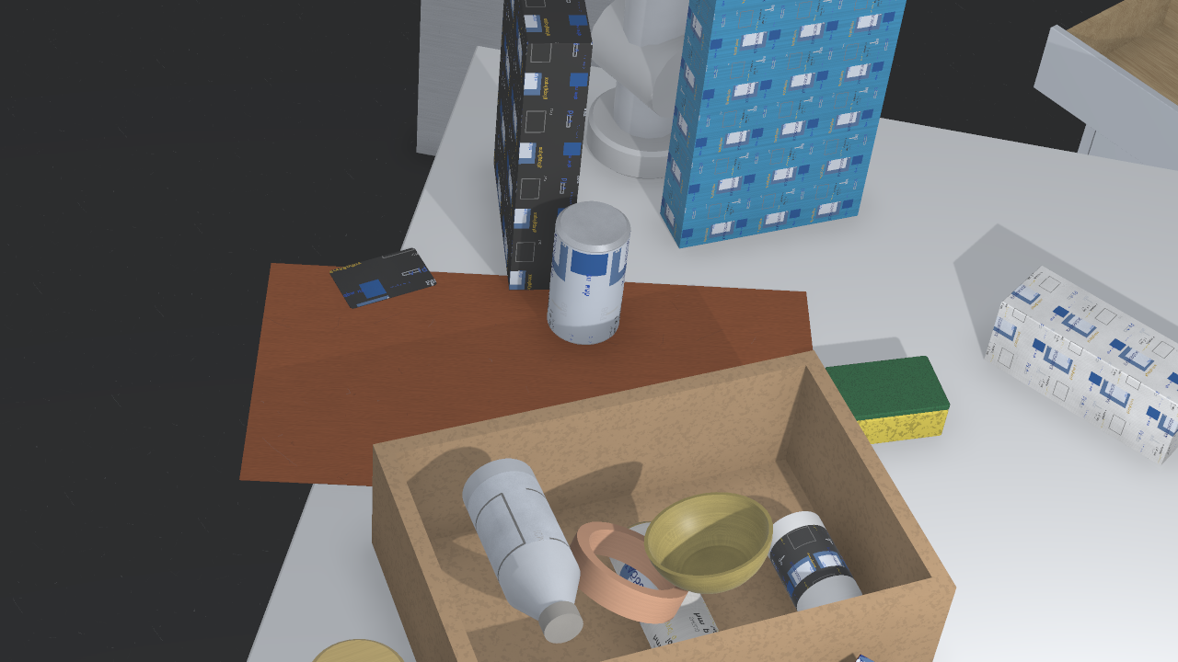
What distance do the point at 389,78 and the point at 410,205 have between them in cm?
31.9

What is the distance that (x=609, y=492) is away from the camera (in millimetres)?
1782

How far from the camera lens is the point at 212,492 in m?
2.877

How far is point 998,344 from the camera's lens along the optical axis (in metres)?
1.926

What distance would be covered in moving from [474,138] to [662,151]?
19.1 cm

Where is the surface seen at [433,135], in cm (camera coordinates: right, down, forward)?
(-24.6, -31.0, 337.5)

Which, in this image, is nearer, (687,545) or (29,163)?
(687,545)

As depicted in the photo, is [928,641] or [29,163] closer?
[928,641]

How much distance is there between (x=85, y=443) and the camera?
9.583ft

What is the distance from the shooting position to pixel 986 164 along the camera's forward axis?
2.150 m

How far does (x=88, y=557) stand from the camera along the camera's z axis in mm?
2782

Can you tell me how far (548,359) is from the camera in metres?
1.903

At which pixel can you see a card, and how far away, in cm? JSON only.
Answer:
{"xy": [382, 278], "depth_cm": 196.0}

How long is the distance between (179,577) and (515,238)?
1055mm

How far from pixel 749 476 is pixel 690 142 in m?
0.324

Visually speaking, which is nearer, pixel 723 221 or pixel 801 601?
pixel 801 601

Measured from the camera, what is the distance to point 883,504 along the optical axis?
1664 millimetres

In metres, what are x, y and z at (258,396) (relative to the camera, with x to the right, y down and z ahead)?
(-0.287, 0.057, 1.844)
